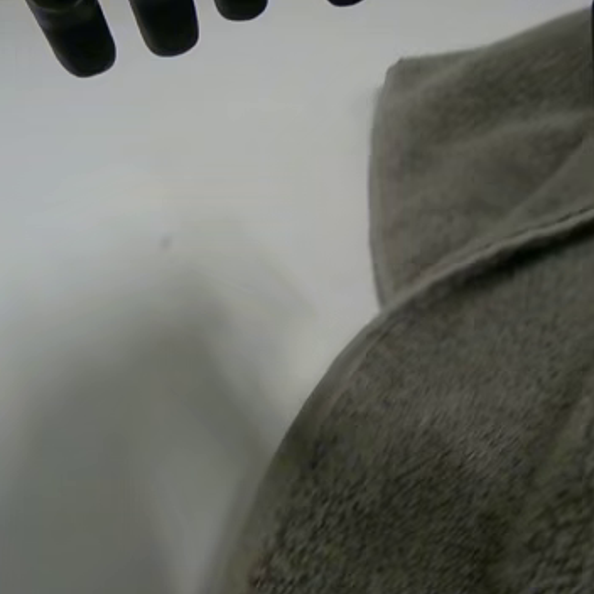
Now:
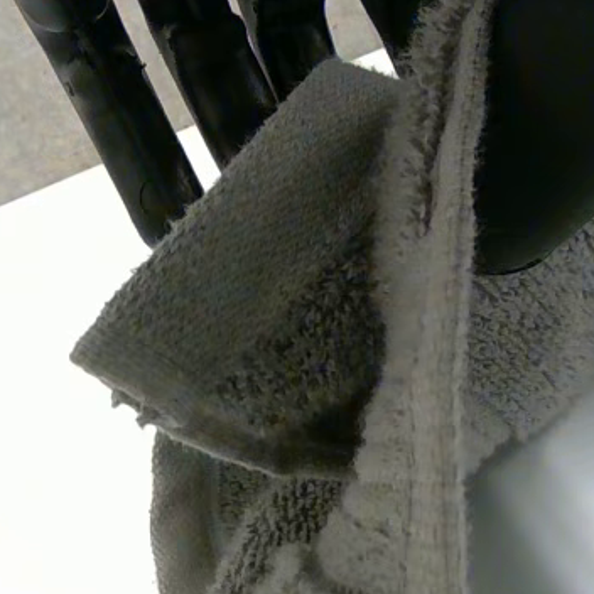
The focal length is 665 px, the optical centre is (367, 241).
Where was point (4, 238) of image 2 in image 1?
out of view
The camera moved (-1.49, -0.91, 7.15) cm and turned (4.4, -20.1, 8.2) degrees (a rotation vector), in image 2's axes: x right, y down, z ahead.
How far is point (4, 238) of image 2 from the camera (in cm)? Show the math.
In image 1: out of view, so can't triangulate
Depth ≈ 56.3 cm
